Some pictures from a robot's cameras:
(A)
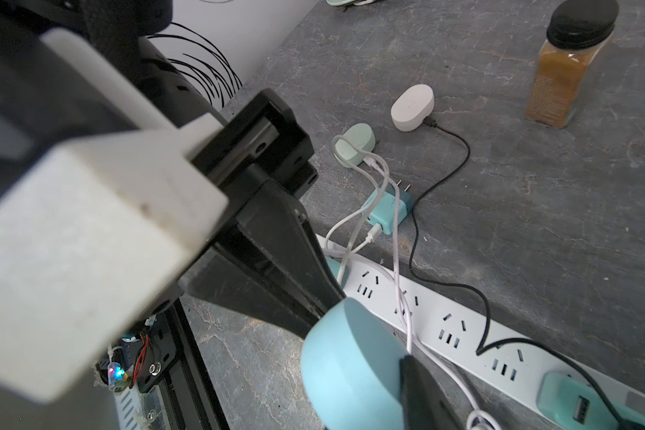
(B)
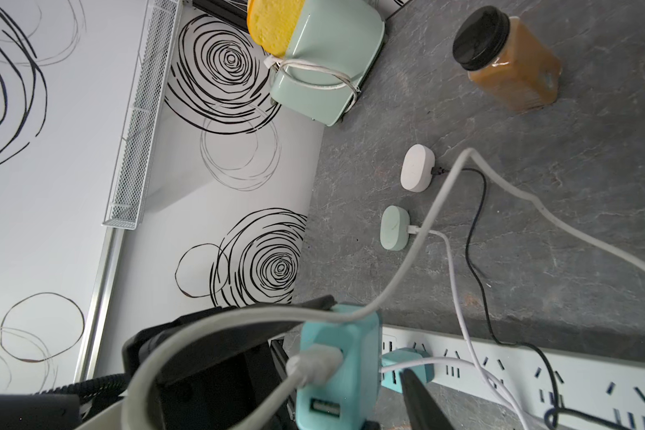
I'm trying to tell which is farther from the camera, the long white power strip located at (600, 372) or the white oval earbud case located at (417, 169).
The white oval earbud case
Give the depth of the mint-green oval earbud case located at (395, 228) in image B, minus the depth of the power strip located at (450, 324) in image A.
13.0 cm
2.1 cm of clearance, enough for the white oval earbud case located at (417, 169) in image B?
No
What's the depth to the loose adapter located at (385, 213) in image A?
32.2 cm
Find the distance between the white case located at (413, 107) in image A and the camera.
38.8 cm
